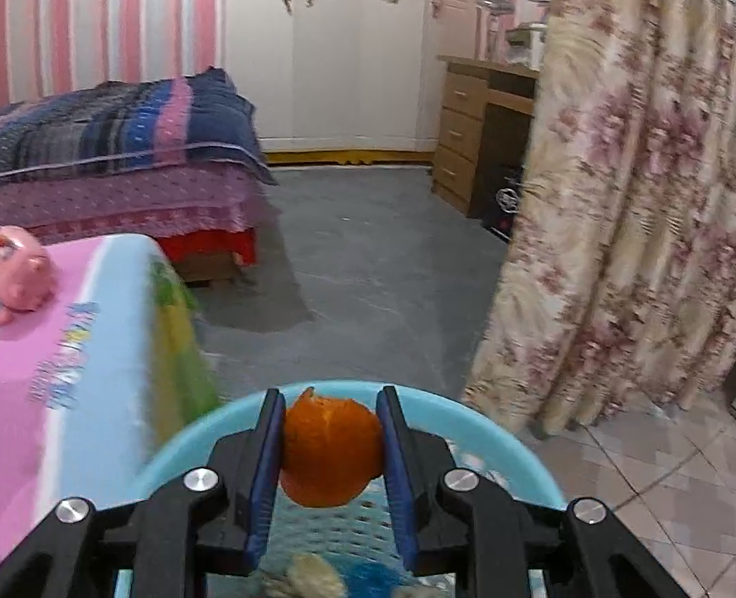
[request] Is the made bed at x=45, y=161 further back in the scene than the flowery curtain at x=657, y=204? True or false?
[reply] True
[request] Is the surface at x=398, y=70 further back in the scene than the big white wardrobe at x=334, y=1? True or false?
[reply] True
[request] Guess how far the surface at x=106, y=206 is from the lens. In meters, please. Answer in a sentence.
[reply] The distance between the lens and the surface at x=106, y=206 is 0.969 meters.
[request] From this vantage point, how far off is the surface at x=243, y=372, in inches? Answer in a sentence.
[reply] In this image, the depth of the surface at x=243, y=372 is roughly 39.6 inches.
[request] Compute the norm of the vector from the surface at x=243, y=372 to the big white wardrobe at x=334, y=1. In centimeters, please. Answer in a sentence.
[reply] The segment joining the surface at x=243, y=372 and the big white wardrobe at x=334, y=1 has a length of 210.8 centimeters.
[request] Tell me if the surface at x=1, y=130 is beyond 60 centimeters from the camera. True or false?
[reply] True
